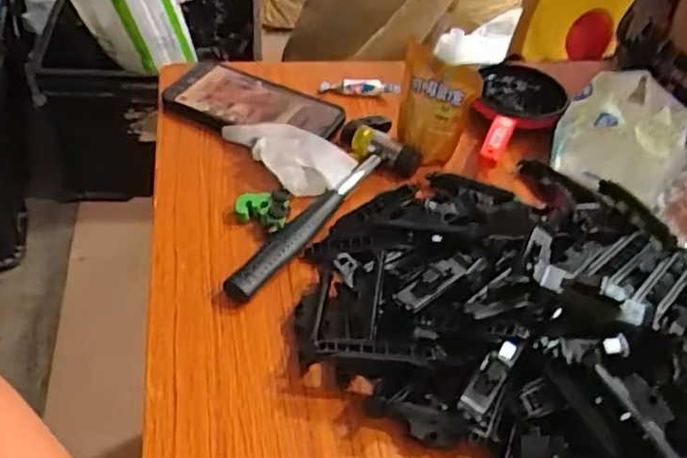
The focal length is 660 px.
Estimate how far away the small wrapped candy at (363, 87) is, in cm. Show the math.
Endpoints: (318, 88), (399, 88)
Physical size ≈ 8.1 cm
Apparent size = 399 − 318 = 81 px
Distance from the camera = focal length × physical size / apparent size = 660 × 8.1 / 81 = 66.0 cm
